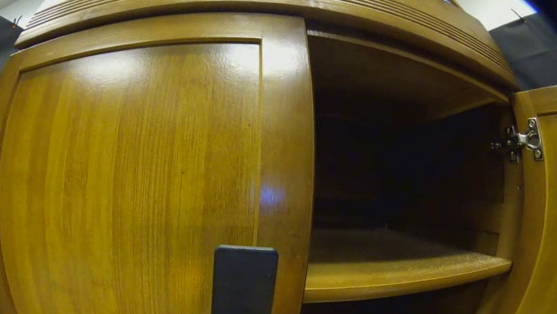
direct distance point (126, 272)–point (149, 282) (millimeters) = 18
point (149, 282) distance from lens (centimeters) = 13.4
